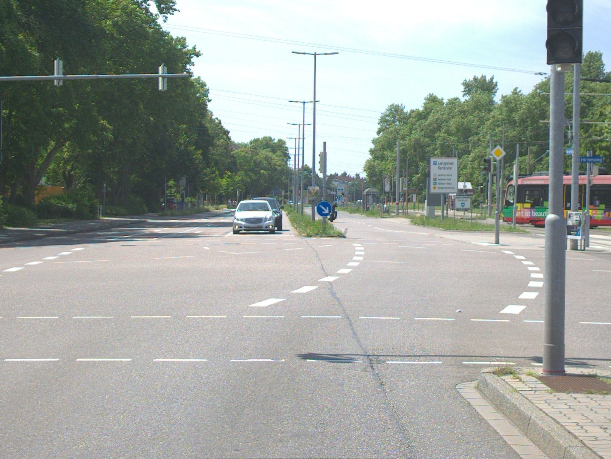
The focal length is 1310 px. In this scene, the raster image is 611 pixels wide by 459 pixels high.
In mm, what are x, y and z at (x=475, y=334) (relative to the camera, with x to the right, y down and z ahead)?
(1916, 1177, 14741)

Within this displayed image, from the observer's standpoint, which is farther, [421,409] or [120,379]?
[120,379]

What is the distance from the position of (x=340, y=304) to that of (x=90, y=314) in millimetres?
3641

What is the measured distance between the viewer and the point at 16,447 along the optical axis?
792cm

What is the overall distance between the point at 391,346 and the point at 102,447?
5.83m

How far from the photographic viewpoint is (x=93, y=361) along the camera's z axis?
1197 centimetres

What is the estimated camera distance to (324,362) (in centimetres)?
1197

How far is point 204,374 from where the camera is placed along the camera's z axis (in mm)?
11099

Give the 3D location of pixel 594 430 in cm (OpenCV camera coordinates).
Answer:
(177, 122, 804)

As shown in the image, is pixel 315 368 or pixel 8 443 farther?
pixel 315 368

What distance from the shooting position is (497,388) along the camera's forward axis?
388 inches

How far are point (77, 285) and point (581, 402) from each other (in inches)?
565

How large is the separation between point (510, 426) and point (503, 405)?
808 millimetres

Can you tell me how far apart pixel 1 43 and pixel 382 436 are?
39225 millimetres

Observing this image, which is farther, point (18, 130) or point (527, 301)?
point (18, 130)

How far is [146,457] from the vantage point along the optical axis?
25.1 ft

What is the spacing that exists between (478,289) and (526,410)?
535 inches

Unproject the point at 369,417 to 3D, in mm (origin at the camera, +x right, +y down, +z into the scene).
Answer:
(441, 1296, 9079)

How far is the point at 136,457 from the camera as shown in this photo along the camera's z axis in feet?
25.1

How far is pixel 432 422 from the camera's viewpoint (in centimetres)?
891

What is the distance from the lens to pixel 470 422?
8822 mm

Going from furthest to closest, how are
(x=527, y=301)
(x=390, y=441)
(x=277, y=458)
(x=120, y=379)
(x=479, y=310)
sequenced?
(x=527, y=301), (x=479, y=310), (x=120, y=379), (x=390, y=441), (x=277, y=458)

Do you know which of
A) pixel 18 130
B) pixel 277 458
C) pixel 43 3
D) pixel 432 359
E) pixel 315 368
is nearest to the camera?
pixel 277 458
